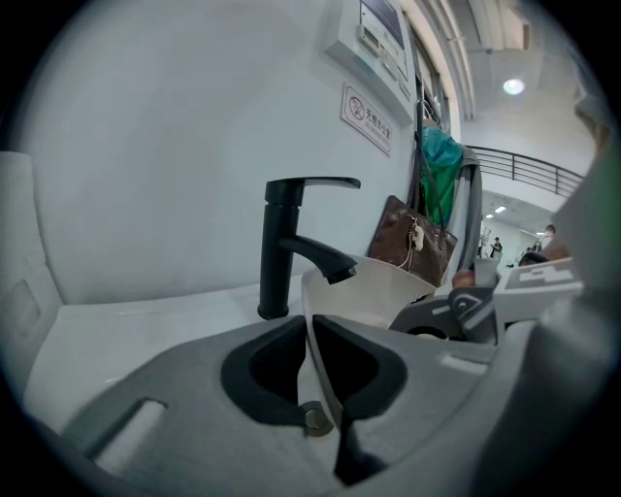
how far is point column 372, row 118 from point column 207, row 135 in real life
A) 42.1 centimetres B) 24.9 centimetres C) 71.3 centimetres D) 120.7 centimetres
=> A
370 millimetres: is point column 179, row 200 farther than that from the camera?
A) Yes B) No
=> B
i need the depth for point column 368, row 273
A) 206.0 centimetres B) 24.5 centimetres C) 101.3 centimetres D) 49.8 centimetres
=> B
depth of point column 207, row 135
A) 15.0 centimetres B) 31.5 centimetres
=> A
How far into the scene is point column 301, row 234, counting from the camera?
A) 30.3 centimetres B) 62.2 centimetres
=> A
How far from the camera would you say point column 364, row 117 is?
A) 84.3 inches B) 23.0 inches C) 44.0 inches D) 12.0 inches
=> D
